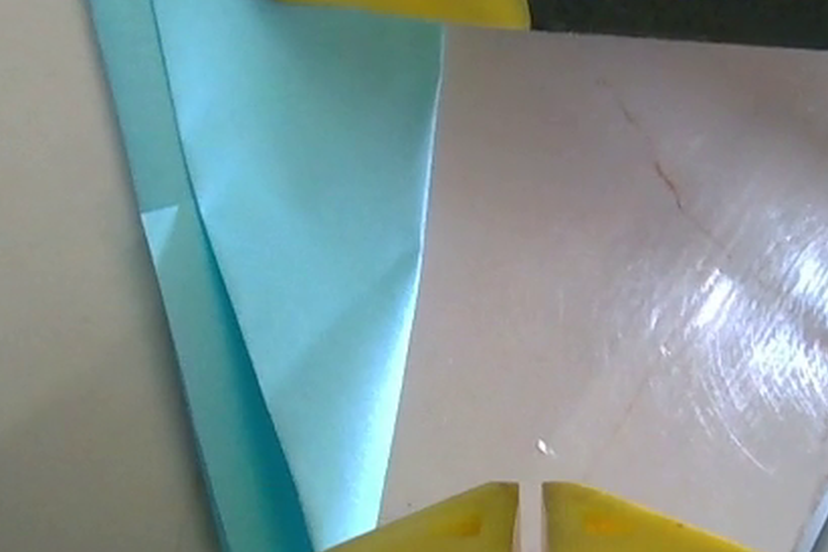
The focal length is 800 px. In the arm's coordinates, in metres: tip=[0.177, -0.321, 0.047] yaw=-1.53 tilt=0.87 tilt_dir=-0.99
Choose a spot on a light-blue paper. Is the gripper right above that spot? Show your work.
Light-blue paper: at (277, 122)
Spot straight below the gripper: (367, 457)
Offset right in the image: about -0.014 m
Offset up in the image: about 0.050 m
Image right, in the arm's axes = (cos(yaw), sin(yaw)) = (cos(-1.53), sin(-1.53)) = (0.041, -0.999)
Image up, in the arm's axes = (-sin(yaw), cos(yaw)) = (0.999, 0.041)
Move = offset right * image right + offset up * image up = -0.014 * (0.041, -0.999) + 0.050 * (0.999, 0.041) = (0.049, 0.016) m
New position = tip + move = (0.177, -0.321) + (0.049, 0.016) = (0.226, -0.305) m
Distance to move = sqrt(0.049^2 + 0.016^2) = 0.052 m
Lined up (within 0.02 m)? 0.052 >= 0.02, so no
